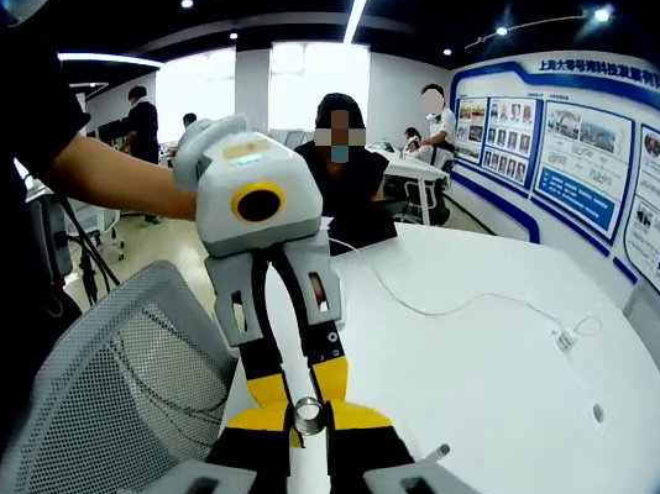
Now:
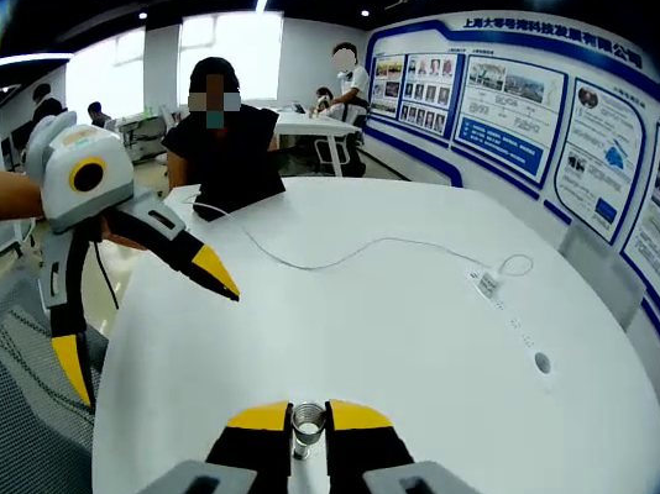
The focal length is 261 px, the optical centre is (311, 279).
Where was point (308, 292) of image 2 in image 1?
[429, 335]
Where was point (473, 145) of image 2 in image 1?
[552, 196]
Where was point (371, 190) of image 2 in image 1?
[473, 245]
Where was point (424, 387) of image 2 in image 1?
[513, 423]
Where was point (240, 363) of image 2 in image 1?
[376, 390]
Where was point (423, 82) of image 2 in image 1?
[505, 127]
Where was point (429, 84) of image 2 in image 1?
[511, 130]
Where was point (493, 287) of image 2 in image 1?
[569, 344]
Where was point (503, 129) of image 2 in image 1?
[579, 180]
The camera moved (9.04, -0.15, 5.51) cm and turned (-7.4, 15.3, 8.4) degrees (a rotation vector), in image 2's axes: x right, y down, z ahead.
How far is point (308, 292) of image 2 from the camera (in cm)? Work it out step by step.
In image 1: (429, 335)
Lens distortion: too large to triangulate
Estimated depth ≈ 35.8 cm
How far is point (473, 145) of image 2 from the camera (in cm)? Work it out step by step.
In image 1: (552, 196)
Lens distortion: too large to triangulate
Estimated depth ≈ 195.7 cm
